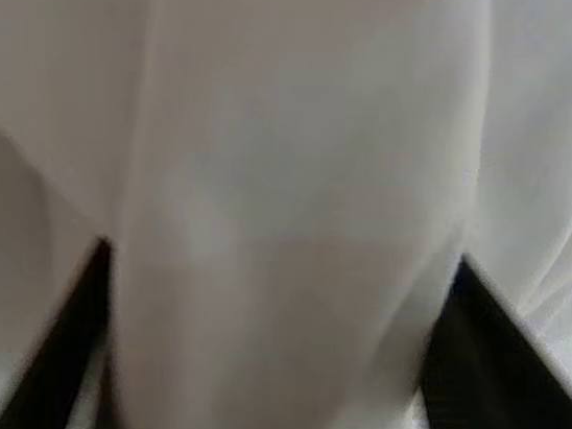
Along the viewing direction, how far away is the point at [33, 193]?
Approximately 13.5 centimeters.
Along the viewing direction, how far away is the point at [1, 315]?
Approximately 12.9 centimeters.
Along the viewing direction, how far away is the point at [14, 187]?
Approximately 13.1 centimeters.
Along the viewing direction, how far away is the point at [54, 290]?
Approximately 13.8 centimeters.
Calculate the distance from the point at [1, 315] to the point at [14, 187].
Approximately 2.6 centimeters.
